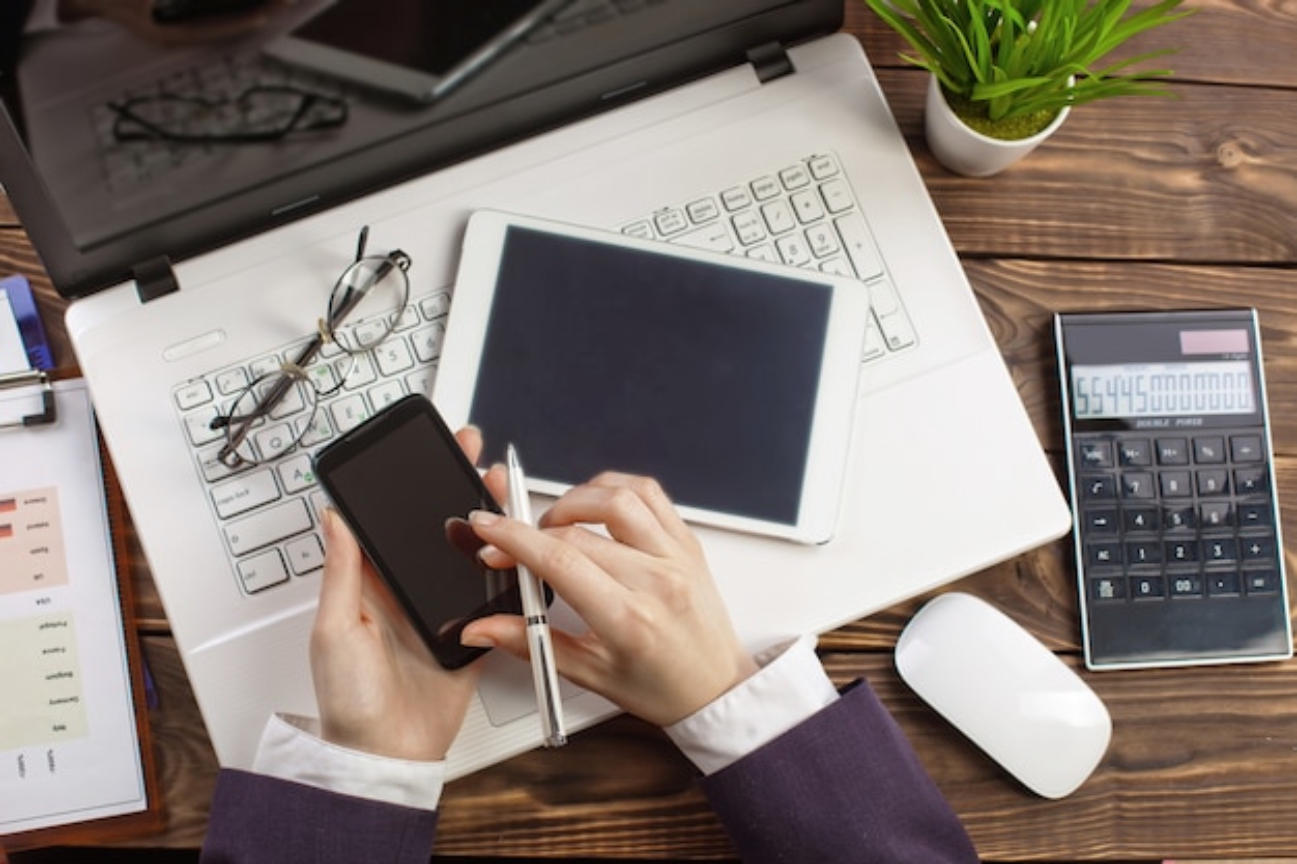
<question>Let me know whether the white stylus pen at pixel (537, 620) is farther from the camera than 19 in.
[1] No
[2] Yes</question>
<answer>2</answer>
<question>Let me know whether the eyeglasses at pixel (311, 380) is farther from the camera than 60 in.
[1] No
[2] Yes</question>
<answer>1</answer>
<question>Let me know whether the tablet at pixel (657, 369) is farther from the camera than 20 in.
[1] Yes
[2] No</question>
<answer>1</answer>
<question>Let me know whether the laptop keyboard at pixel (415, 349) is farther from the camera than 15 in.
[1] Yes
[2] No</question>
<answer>1</answer>
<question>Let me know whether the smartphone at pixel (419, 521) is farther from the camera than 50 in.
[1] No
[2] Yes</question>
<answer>1</answer>
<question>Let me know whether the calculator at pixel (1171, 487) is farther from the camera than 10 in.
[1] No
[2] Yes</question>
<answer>2</answer>
